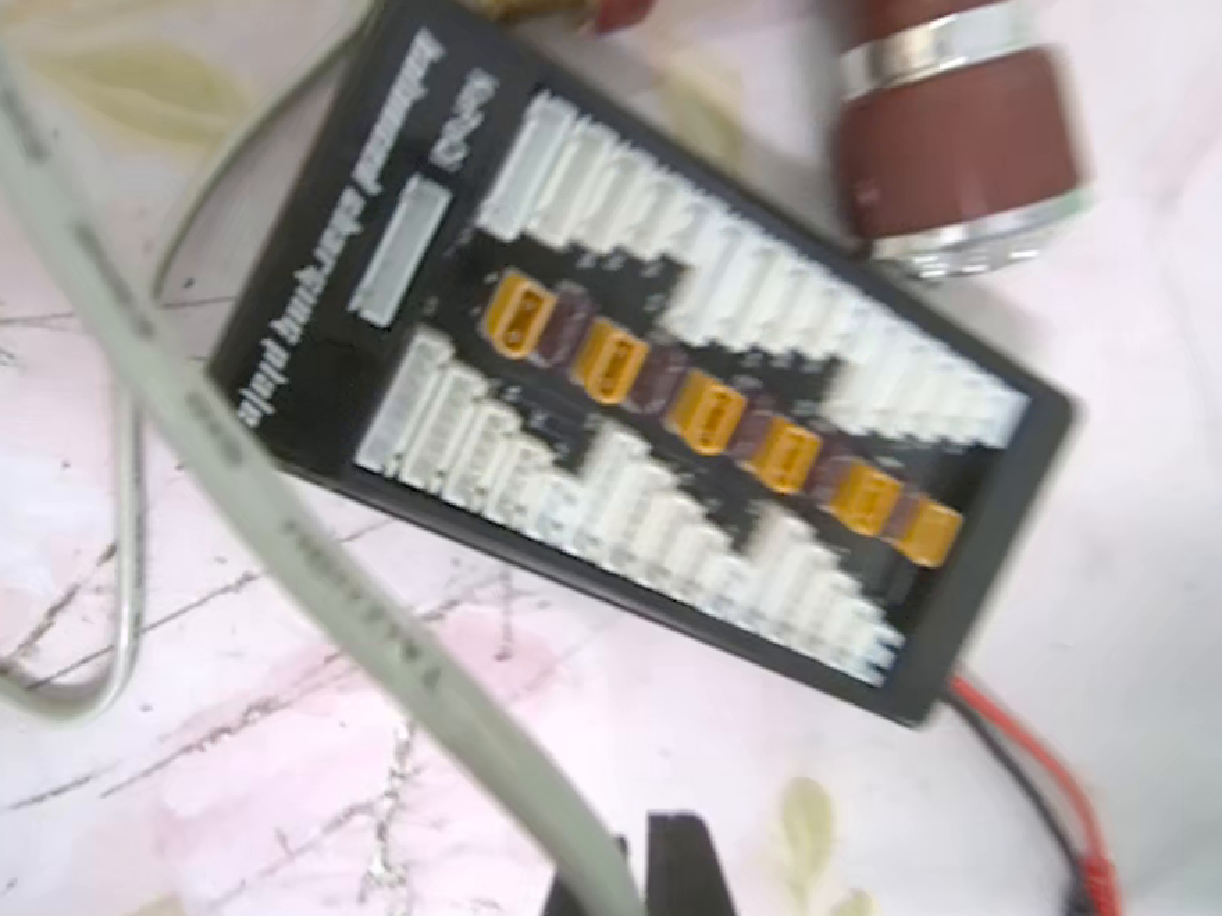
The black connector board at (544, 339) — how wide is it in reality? 6.6 centimeters
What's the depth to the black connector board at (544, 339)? 14.4 centimeters
